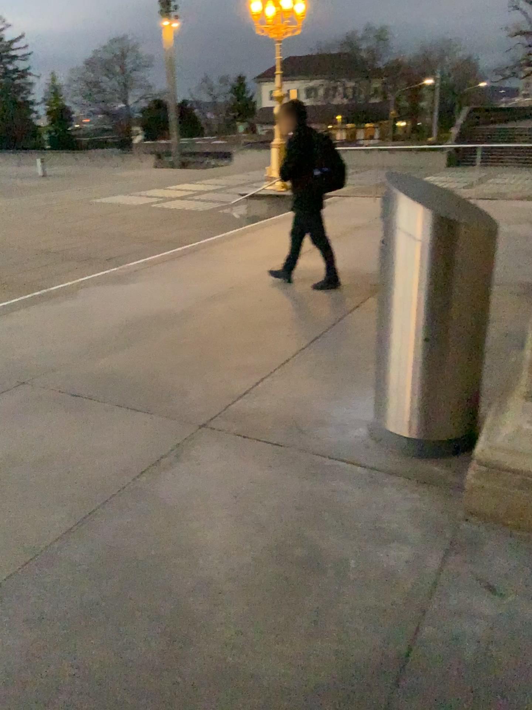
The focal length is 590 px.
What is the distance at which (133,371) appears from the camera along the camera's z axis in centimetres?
390

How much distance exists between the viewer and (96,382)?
3.76 m

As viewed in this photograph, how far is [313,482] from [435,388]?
2.29ft

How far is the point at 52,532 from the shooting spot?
2.38 meters

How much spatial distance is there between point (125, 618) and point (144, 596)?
105mm

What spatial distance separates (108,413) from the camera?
3350 millimetres

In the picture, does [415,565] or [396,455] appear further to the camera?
[396,455]

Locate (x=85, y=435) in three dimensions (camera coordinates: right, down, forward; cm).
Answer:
(-95, 47, 311)

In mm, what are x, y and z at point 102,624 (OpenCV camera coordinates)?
(-530, 904, 1924)

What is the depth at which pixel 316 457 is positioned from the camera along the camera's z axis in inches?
112

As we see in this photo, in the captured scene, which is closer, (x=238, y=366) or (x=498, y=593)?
(x=498, y=593)

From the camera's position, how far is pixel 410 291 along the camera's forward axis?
255 cm

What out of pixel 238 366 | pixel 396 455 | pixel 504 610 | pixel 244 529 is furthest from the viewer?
pixel 238 366

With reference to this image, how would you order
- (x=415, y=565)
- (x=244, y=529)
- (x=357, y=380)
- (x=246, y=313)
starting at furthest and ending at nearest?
(x=246, y=313) → (x=357, y=380) → (x=244, y=529) → (x=415, y=565)

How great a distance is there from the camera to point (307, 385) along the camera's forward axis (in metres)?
3.60

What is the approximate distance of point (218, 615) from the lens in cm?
194

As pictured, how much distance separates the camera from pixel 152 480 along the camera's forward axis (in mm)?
2703

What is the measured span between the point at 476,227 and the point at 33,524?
2.20m

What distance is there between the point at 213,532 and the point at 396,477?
2.85 feet

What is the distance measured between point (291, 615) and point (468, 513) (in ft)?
2.84

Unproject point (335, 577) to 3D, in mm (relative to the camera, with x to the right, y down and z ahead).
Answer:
(250, 815, 2092)

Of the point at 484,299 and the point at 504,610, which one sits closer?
the point at 504,610

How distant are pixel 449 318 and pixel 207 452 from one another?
1.31 m
